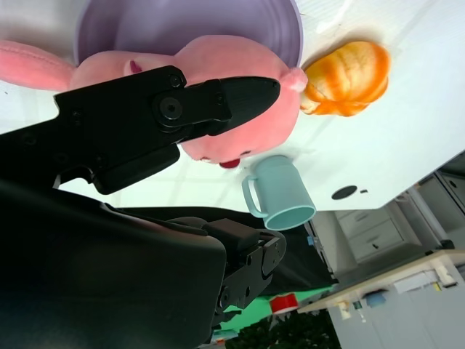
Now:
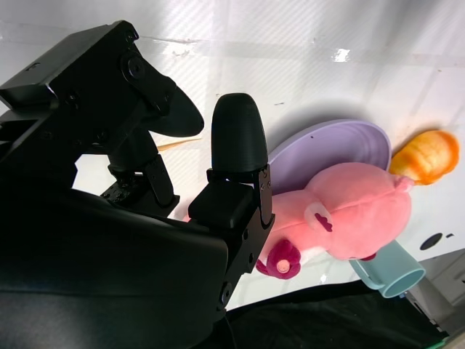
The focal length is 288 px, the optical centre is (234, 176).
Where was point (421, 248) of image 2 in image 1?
[333, 197]
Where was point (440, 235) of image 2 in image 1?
[355, 188]
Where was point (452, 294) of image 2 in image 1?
[360, 253]
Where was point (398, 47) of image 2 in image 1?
out of view
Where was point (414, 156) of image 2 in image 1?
[334, 66]
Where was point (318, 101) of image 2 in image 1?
out of view
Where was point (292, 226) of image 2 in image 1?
hidden
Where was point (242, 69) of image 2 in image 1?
out of view
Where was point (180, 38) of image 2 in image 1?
out of view
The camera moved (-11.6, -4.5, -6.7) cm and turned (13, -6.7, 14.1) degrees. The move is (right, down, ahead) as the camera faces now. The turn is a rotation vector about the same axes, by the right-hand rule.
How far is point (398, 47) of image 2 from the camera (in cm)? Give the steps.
Same point in image 1: out of view, so can't triangulate
Depth ≈ 28.7 cm
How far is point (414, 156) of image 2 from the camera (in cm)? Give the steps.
Same point in image 1: (334, 66)
Lens distortion: small
Corrected for the turn = (334, 66) rotated by (-13, 6.7, -14.1) degrees = (343, 108)
Disparity in x = 343 − 414 = -71 px
Pixels from centre = 343 − 234 = 109 px
Depth = (focal length × move right − pixels from centre × move ahead) ÷ disparity = (288 × (-11.6) − 109 × (-6.7)) ÷ (-71) = (-3340.8 − (-730.3)) ÷ (-71) = -2610.5 ÷ (-71) = 36.8 cm
